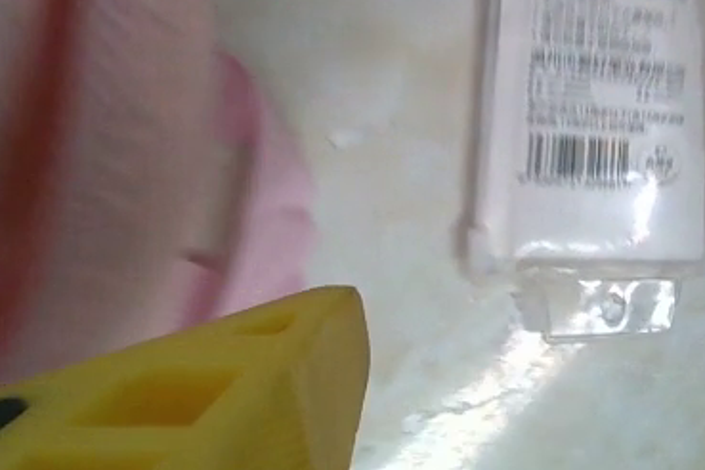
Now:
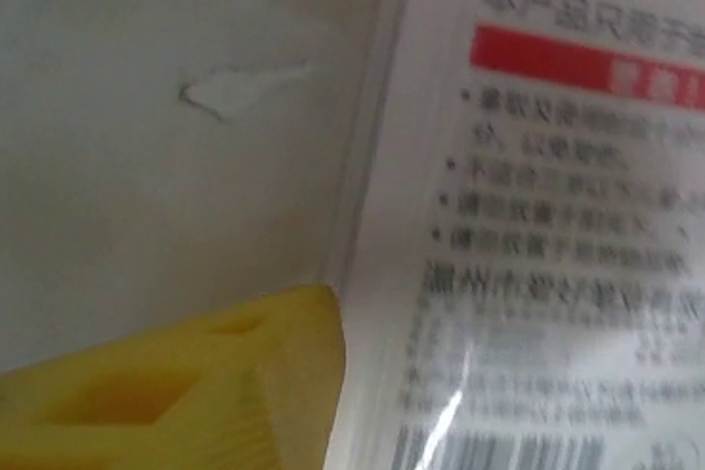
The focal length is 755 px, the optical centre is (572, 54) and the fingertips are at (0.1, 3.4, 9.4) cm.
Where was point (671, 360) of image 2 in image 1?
[654, 98]
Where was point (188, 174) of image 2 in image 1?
[420, 15]
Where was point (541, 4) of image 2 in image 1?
out of view
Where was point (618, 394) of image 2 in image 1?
[631, 116]
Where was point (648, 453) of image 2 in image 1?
[653, 151]
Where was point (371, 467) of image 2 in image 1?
[518, 153]
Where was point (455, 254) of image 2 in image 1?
[543, 44]
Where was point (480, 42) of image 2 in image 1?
out of view
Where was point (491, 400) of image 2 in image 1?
[570, 118]
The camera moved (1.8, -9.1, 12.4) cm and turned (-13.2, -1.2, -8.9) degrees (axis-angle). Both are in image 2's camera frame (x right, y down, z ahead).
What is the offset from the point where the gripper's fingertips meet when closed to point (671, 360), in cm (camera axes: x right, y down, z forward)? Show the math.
In image 1: (654, 98)
Lens distortion: small
With the camera's turn undone = (654, 98) rotated by (13.2, 1.2, 8.9) degrees = (677, -63)
Shift in y = -63 − 360 = -423 px
Pixels from centre = -63 − 54 = -117 px
Depth = (focal length × move down − pixels from centre × move ahead) ÷ shift = (755 × (-9.1) − (-117) × 12.4) ÷ (-423) = (-6870.5 − (-1450.8)) ÷ (-423) = -5419.7 ÷ (-423) = 12.8 cm
Right of the camera = (x − centre x) × depth ÷ focal length = (671 − 572) × 12.8 ÷ 755 = 1.7 cm
Down from the camera = (y − centre y) × depth ÷ focal length = (360 − 54) × 12.8 ÷ 755 = 5.2 cm
Offset = (right, down, depth) − fingertips = (1.7, 5.2, 12.8) − (0.1, 3.4, 9.4) = (1.6, 1.8, 3.4) cm
Would the fingertips close on that exact spot? no
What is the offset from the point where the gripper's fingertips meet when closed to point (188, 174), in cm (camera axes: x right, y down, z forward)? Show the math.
In image 1: (420, 15)
Lens distortion: small
With the camera's turn undone = (420, 15) rotated by (13.2, 1.2, 8.9) degrees = (452, -187)
Shift in y = -187 − 174 = -361 px
Pixels from centre = -187 − 54 = -241 px
Depth = (focal length × move down − pixels from centre × move ahead) ÷ shift = (755 × (-9.1) − (-241) × 12.4) ÷ (-361) = (-6870.5 − (-2988.4)) ÷ (-361) = -3882.1 ÷ (-361) = 10.8 cm
Right of the camera = (x − centre x) × depth ÷ focal length = (188 − 572) × 10.8 ÷ 755 = -5.5 cm
Down from the camera = (y − centre y) × depth ÷ focal length = (174 − 54) × 10.8 ÷ 755 = 1.7 cm
Offset = (right, down, depth) − fingertips = (-5.5, 1.7, 10.8) − (0.1, 3.4, 9.4) = (-5.6, -1.7, 1.4) cm
Would the fingertips close on that exact spot? no
